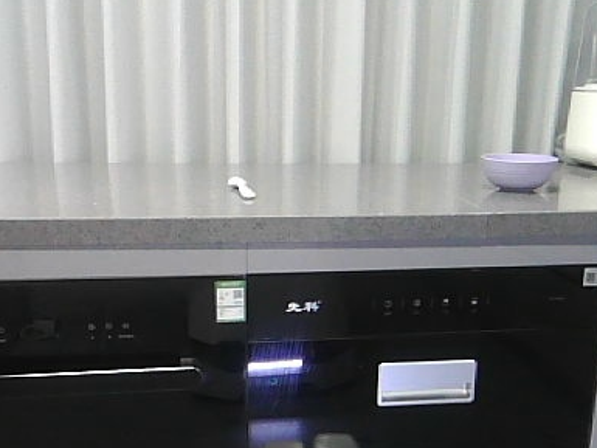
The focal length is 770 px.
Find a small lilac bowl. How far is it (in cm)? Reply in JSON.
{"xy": [514, 172], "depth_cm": 131.2}
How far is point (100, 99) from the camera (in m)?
1.647
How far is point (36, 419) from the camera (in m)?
1.135
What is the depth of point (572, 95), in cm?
169.1
